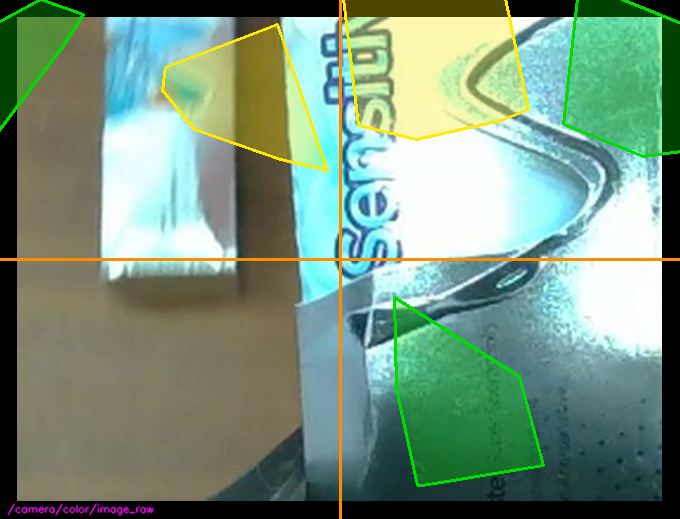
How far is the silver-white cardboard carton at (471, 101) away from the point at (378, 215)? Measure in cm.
approx. 1.7 centimeters
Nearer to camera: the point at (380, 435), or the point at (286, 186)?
the point at (380, 435)
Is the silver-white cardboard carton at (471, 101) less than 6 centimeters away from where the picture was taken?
no
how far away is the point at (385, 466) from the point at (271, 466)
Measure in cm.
approx. 1.7 centimeters
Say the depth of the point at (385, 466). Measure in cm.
approx. 11.1 centimeters
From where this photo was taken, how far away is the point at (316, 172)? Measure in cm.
approx. 11.4 centimeters
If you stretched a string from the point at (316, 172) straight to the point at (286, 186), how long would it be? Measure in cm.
approx. 27.7 centimeters
